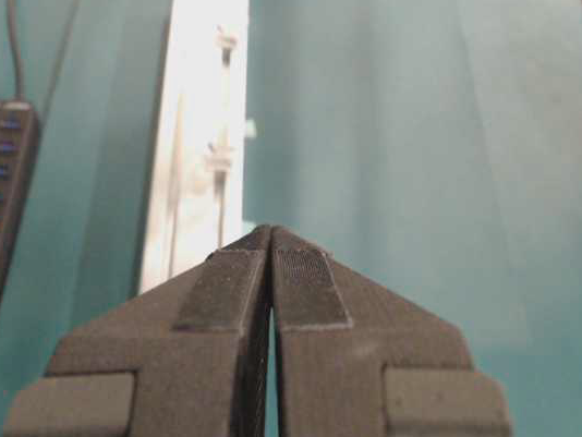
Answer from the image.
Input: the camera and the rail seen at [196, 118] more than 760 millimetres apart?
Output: nope
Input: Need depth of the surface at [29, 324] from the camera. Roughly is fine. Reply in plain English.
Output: Close to 426 millimetres.
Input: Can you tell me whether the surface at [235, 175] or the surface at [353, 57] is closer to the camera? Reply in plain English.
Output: The surface at [235, 175] is nearer the lens.
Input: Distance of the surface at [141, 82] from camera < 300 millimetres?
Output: nope
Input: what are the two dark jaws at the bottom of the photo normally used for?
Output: gripping and picking things up
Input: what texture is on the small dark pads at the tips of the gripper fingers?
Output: fine ridges
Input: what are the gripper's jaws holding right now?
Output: nothing
